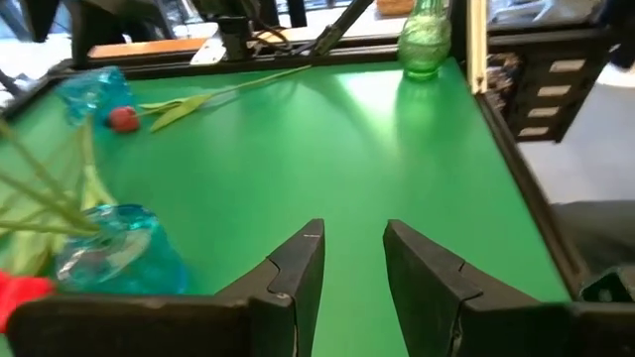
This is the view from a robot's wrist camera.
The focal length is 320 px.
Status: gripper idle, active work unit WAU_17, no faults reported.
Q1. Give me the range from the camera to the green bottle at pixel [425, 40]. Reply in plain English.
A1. About 45.1 centimeters.

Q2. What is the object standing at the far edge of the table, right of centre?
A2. It is a textured green glass bottle or vase.

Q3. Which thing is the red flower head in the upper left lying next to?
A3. It is lying next to a blue glass container.

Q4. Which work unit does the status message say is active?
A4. The active work unit is WAU_17.

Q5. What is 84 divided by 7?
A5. 84 divided by 7 is 12.

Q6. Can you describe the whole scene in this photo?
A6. A dark two-fingered gripper reaches over a green tabletop with a dark frame around it. Blue glass containers and red flowers with green stems are on the left, and a green glass bottle or vase stands at the far edge. Behind the table is a cluttered room.

